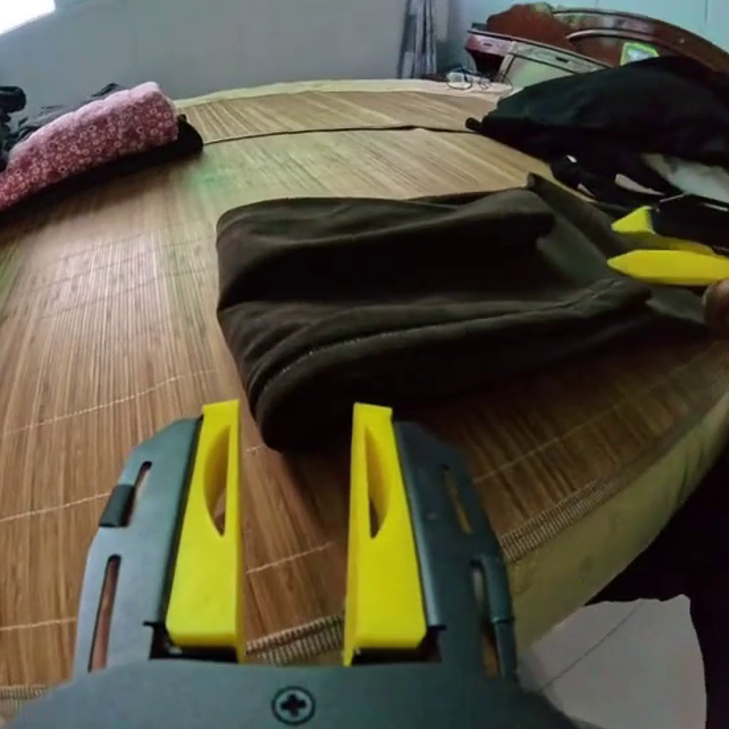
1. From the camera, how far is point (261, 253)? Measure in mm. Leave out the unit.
236
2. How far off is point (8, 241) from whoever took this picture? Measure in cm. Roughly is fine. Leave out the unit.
36
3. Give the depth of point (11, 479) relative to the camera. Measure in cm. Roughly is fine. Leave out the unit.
15
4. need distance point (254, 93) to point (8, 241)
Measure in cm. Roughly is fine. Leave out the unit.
100
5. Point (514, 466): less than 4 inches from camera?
no
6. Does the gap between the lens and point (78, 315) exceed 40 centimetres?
no
